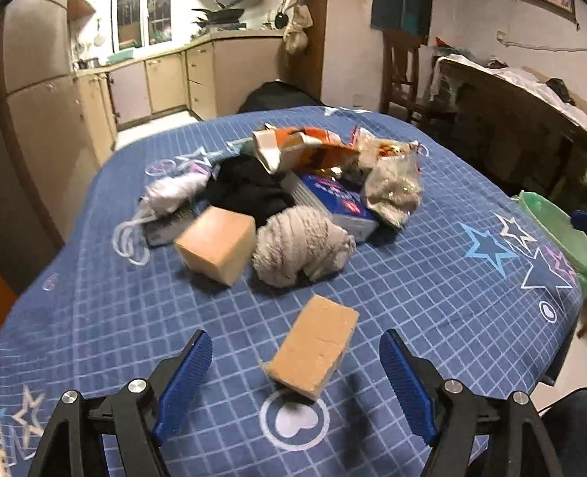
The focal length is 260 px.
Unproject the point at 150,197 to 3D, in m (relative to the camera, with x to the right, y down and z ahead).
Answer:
(-0.133, -0.041, 0.218)

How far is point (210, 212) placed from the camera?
0.20 metres

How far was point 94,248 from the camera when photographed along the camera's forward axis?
212 millimetres

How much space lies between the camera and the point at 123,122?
235.3 centimetres

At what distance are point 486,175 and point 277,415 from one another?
157.7cm

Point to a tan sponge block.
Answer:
(314,352)

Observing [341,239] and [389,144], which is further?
[389,144]

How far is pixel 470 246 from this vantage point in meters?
0.22

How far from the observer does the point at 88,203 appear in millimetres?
278

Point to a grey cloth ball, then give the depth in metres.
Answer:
[301, 245], 0.174 metres

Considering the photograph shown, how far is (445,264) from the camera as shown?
0.667 ft

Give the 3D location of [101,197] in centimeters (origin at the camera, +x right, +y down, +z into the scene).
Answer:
(-25.8, -6.3, 28.0)

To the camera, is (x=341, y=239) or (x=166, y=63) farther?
(x=166, y=63)

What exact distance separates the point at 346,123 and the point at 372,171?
26.5 centimetres

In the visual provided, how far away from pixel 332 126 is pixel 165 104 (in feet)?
9.62

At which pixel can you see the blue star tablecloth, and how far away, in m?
[444, 279], 0.191 m

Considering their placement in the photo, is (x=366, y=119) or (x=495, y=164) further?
(x=495, y=164)

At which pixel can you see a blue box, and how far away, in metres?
[335, 199], 0.220 metres

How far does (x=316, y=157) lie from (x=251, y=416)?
22.0 cm

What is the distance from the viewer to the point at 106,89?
168.5 cm

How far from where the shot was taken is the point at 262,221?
21.4 cm
